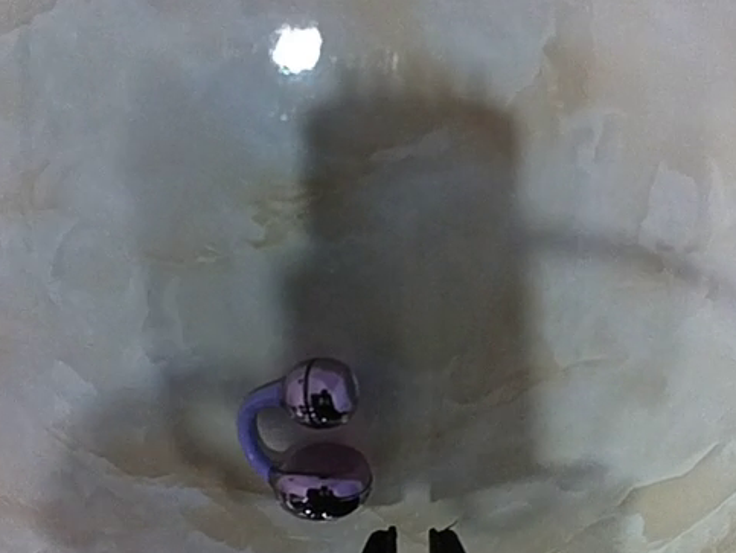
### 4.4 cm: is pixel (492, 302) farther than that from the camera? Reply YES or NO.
YES

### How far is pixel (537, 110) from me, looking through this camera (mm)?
About 83 mm

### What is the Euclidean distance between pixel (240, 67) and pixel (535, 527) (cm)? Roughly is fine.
About 12 cm

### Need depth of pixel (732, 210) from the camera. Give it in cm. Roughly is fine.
About 9 cm

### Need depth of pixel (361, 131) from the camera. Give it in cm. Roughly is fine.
About 8 cm

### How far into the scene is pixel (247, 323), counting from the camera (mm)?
About 92 mm

